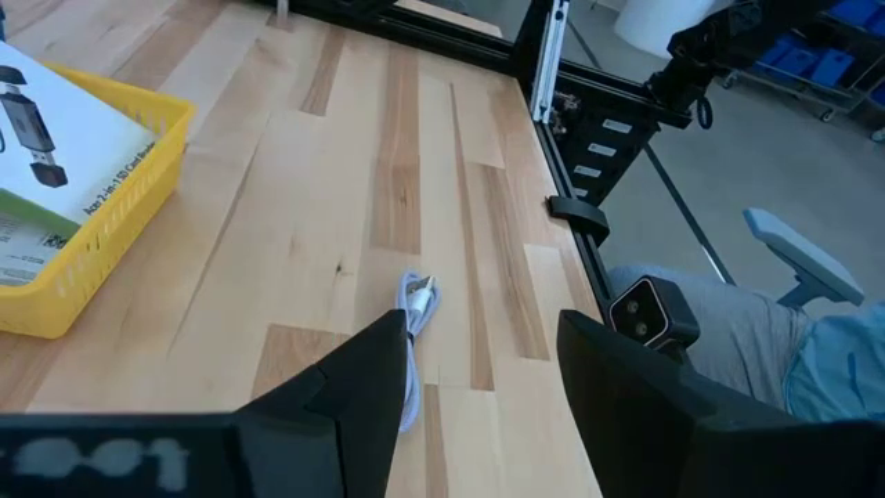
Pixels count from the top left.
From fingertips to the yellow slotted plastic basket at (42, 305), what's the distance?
19.7 cm
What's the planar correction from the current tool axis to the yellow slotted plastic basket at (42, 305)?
18.1 cm to the left, then 2.9 cm down
